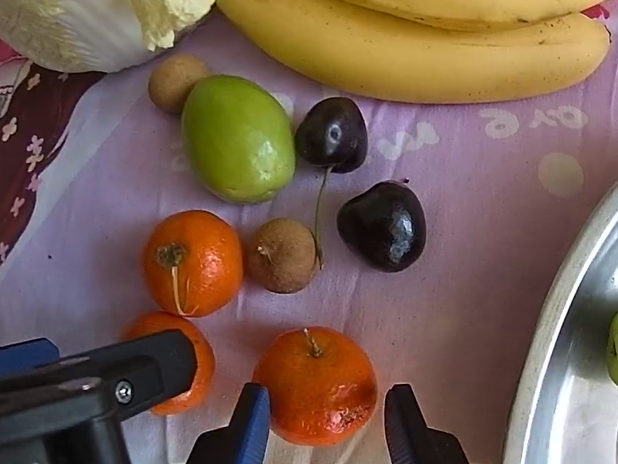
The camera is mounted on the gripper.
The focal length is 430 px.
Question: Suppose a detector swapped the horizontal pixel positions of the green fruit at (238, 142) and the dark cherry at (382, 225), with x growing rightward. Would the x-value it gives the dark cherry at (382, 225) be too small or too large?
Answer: too small

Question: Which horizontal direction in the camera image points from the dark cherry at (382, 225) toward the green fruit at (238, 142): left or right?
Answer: left

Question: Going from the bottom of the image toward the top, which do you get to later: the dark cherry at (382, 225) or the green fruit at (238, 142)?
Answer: the green fruit

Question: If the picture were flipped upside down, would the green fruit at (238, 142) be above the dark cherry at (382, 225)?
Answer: no

